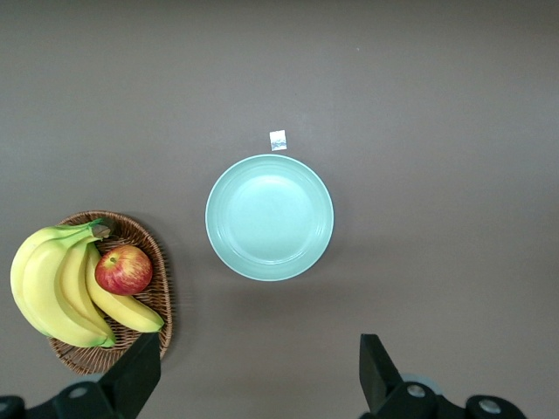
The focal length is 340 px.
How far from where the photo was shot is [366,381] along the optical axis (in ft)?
0.450

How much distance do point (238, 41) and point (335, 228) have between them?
332 mm

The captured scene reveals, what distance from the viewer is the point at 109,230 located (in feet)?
1.628

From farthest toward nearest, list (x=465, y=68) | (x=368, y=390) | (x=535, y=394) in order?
1. (x=535, y=394)
2. (x=465, y=68)
3. (x=368, y=390)

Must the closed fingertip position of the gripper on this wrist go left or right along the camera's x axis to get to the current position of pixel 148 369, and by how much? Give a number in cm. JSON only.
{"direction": "left", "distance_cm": 4.4}

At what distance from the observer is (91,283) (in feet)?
1.657

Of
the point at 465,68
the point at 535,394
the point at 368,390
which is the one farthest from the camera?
the point at 535,394

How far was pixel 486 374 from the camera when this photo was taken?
0.565 m

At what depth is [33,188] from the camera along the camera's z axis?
554 mm

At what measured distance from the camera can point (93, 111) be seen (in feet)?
1.773

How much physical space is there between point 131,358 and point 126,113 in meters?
0.505

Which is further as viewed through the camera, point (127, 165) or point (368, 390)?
point (127, 165)

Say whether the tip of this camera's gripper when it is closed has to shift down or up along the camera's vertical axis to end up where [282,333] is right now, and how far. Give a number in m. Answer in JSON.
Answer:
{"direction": "down", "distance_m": 0.140}

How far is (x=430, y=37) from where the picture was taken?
520 millimetres

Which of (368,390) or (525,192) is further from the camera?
(525,192)

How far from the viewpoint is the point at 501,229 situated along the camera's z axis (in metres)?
0.544

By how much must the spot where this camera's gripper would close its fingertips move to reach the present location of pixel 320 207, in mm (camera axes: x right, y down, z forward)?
(70, -72, 369)

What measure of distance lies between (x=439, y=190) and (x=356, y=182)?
5.27 inches

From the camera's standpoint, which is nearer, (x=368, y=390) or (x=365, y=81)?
(x=368, y=390)

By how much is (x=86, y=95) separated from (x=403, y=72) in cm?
50.4

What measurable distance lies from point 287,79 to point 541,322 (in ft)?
1.885

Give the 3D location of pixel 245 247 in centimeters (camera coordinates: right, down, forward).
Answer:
(-5.8, 5.5, 54.6)

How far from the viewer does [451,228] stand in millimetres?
545

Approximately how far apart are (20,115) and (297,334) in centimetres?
57.7

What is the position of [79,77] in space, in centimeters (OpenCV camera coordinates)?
(-32.5, -21.8, 53.6)

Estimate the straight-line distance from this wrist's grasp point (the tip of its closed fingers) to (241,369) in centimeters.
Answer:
46.1

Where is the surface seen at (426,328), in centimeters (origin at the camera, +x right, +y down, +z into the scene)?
(24.1, 19.2, 56.1)
